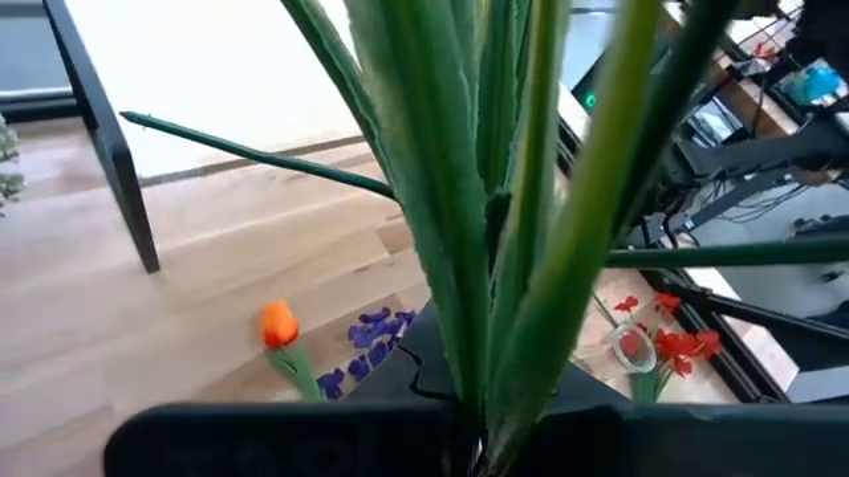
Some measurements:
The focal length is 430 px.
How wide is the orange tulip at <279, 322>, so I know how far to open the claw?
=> around 3.4cm
